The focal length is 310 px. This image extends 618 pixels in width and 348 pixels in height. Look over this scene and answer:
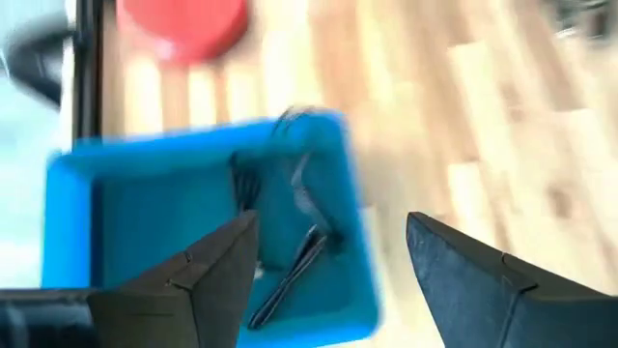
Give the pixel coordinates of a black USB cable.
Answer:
[289,275]

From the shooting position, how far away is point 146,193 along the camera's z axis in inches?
12.53

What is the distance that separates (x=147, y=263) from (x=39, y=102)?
9.68 inches

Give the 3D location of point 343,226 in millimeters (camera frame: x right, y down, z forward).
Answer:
(32, 49, 308)

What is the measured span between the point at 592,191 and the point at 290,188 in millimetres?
322

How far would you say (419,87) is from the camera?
360mm

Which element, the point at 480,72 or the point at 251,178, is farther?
the point at 480,72

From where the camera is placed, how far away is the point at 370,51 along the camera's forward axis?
372 millimetres

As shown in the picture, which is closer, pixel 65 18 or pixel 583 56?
pixel 65 18

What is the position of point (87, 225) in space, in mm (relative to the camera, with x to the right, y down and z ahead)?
(-212, 46, 293)

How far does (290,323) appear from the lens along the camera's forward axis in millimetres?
277

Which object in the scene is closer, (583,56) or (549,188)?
(549,188)

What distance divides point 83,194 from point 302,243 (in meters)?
0.21

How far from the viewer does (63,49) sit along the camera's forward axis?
1.128ft

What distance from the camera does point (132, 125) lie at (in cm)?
34.0

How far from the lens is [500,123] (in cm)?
35.0

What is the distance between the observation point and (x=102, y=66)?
0.36 meters

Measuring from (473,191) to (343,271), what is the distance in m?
0.16
